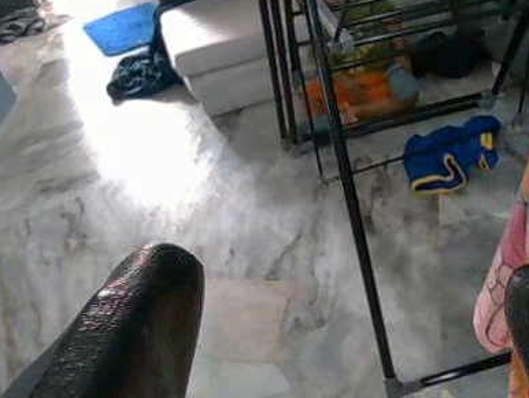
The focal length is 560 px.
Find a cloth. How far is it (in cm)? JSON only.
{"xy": [440, 158], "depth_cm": 128.3}
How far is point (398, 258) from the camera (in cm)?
112.4
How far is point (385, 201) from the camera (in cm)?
125.5
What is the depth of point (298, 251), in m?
1.180
